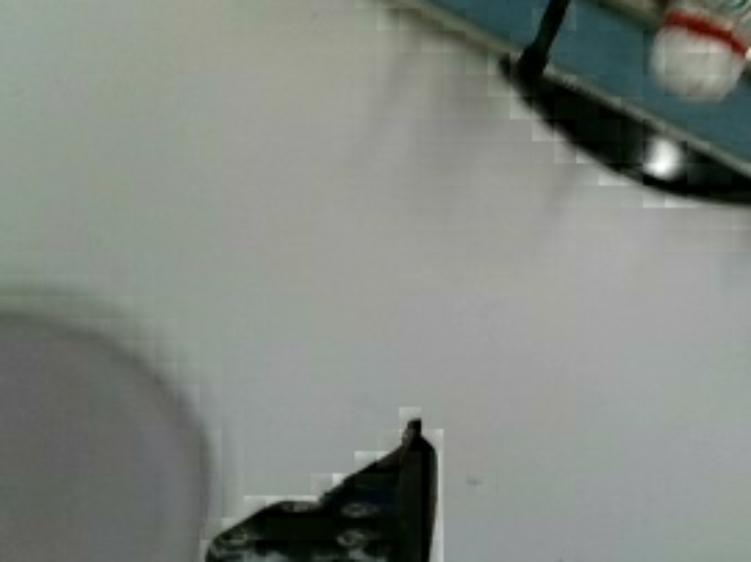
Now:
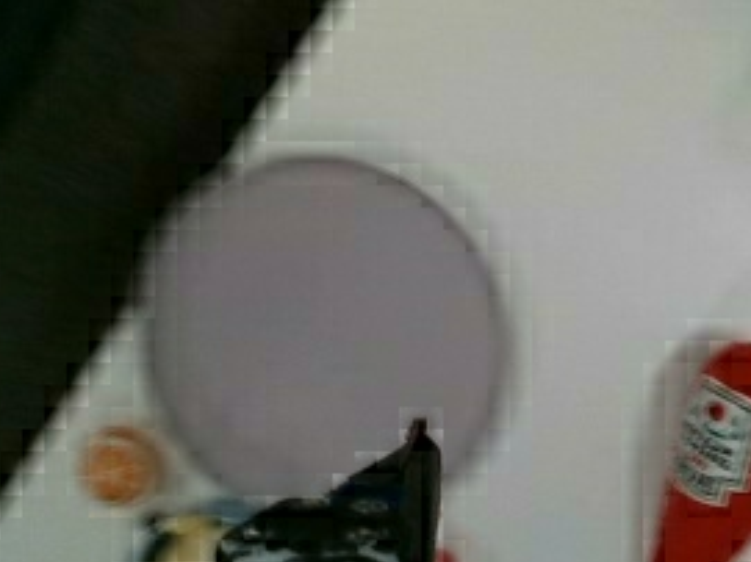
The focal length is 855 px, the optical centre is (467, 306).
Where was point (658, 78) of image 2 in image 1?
out of view
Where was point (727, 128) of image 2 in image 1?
out of view
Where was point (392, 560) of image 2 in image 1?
on the gripper
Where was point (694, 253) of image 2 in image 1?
out of view
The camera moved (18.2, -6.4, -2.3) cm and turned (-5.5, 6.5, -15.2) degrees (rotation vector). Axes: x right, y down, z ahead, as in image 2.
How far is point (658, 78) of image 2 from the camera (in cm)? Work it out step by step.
Same point in image 1: out of view, so can't triangulate
Depth ≈ 52.2 cm
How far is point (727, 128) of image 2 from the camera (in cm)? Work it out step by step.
Same point in image 1: out of view, so can't triangulate
Depth ≈ 52.4 cm
